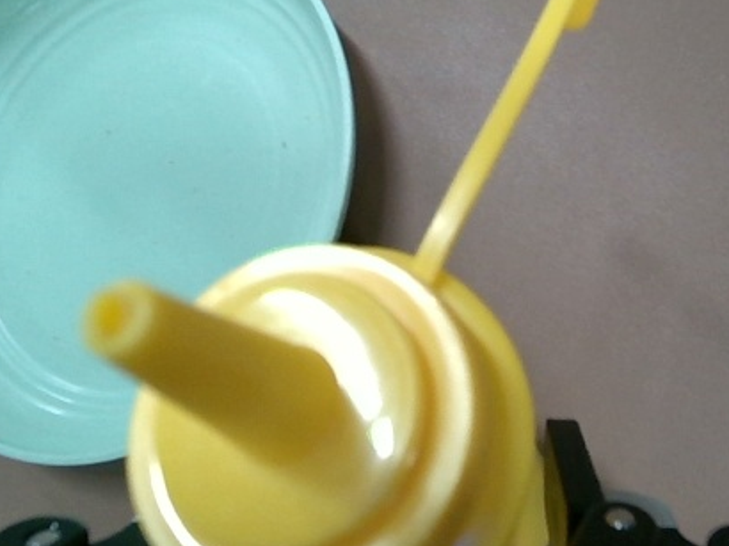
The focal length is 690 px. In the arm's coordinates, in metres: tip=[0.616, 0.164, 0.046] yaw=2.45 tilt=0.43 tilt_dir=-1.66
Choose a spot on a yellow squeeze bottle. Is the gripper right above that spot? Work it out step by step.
Yellow squeeze bottle: at (335, 470)
Spot straight below the gripper: (476, 432)
Offset right in the image ≈ 0.013 m (as if seen from straight overhead; perspective puts the point's pixel left of the landing spot)
Offset up in the image ≈ 0.006 m (as if seen from straight overhead; perspective puts the point's pixel below the landing spot)
Image right, in the arm's axes = (cos(yaw), sin(yaw)) = (cos(2.45), sin(2.45)) = (-0.770, 0.638)
Image up, in the arm's axes = (-sin(yaw), cos(yaw)) = (-0.638, -0.770)
Move = offset right * image right + offset up * image up = 0.013 * (-0.770, 0.638) + 0.006 * (-0.638, -0.770) = (-0.014, 0.004) m
New position = tip + move = (0.616, 0.164) + (-0.014, 0.004) = (0.602, 0.168) m
Length of the move = sqrt((-0.014)^2 + 0.004^2) = 0.015 m
Lined up (within 0.02 m)? 0.015 < 0.02, so yes
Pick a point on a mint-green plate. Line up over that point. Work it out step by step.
Mint-green plate: at (134, 111)
Spot straight below the gripper: (476, 432)
Offset right in the image ≈ -0.133 m
Offset up in the image ≈ 0.118 m
Image right, in the arm's axes = (cos(yaw), sin(yaw)) = (cos(2.45), sin(2.45)) = (-0.770, 0.638)
Image up, in the arm's axes = (-sin(yaw), cos(yaw)) = (-0.638, -0.770)
Move = offset right * image right + offset up * image up = -0.133 * (-0.770, 0.638) + 0.118 * (-0.638, -0.770) = (0.027, -0.176) m
New position = tip + move = (0.616, 0.164) + (0.027, -0.176) = (0.643, -0.012) m
Length of the move = sqrt(0.027^2 + (-0.176)^2) = 0.178 m
Lined up to begin with (within 0.02 m)? 0.178 >= 0.02, so no
